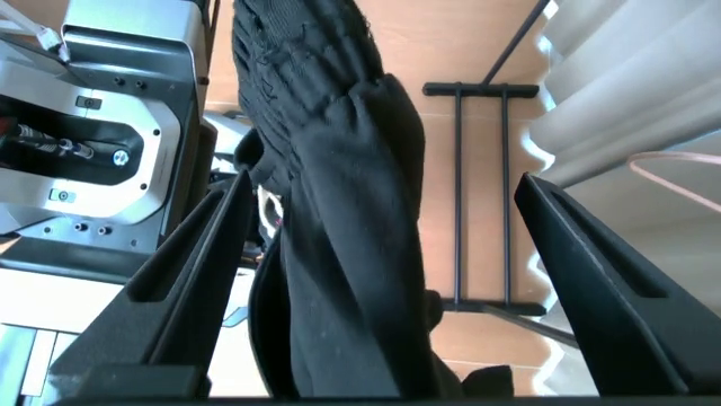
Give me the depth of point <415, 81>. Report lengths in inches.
52.3
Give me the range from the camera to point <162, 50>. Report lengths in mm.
411
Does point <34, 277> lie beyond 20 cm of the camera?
Yes.
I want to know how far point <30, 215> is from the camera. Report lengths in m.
0.397
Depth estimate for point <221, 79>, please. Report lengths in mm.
1330
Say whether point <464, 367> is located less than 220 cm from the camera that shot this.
Yes.
